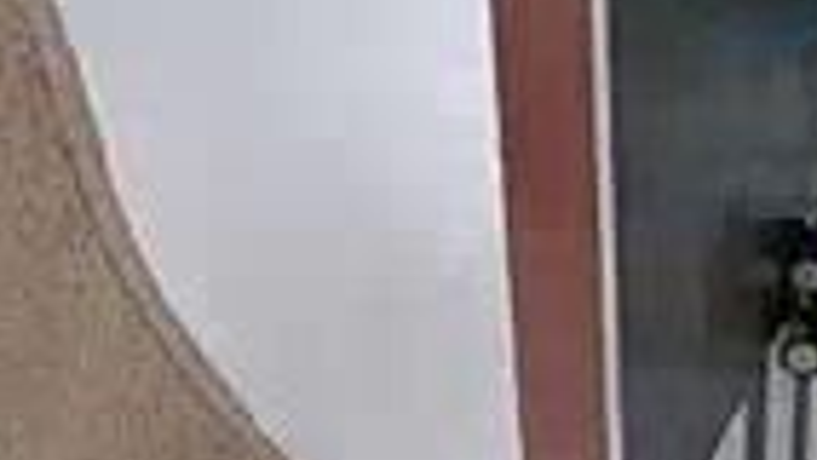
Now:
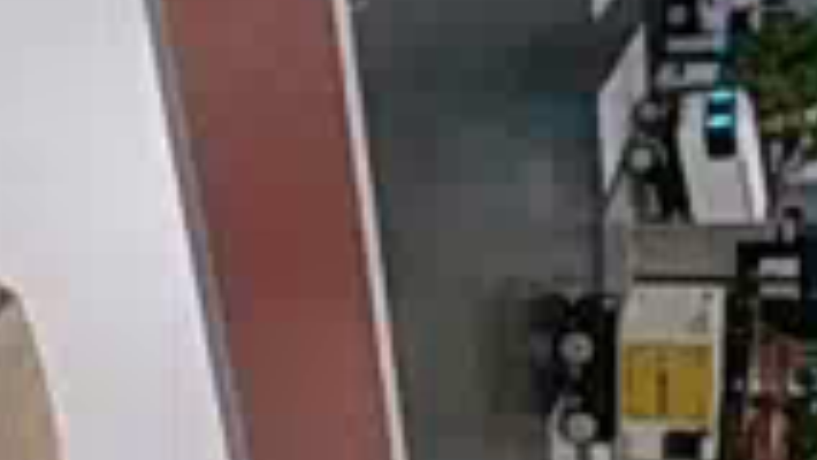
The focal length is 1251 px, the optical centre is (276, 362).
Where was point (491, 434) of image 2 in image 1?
[708, 357]
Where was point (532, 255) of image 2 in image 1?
[769, 174]
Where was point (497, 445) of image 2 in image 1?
[713, 370]
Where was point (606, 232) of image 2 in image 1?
out of view
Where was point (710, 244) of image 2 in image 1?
out of view
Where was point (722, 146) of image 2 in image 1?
out of view
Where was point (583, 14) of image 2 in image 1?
out of view
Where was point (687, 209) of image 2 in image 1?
out of view
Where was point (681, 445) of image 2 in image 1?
out of view
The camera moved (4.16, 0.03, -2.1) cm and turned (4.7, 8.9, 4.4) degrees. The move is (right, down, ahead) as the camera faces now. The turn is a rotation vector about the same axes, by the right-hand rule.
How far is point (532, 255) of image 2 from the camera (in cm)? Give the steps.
In image 1: (769, 174)
Lens distortion: small
With the camera's turn undone = (769, 174) rotated by (-4.7, -8.9, -4.4) degrees = (541, 256)
Disparity in x = 541 - 532 = 9 px, too small to triangulate
Estimated depth ~ 518.8 cm
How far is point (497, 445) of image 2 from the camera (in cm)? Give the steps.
In image 1: (713, 370)
Lens distortion: small
With the camera's turn undone = (713, 370) rotated by (-4.7, -8.9, -4.4) degrees = (509, 446)
Disparity in x = 509 - 497 = 12 px
Pixels from centre = 509 - 276 = 233 px
Depth = (focal length * move right - pixels from centre * move ahead) / disparity = (1251 * 4.16 - 233 * (-2.1)) / 12 = (5204.16 - (-489.3)) / 12 = 5693.46 / 12 = 474.5 cm
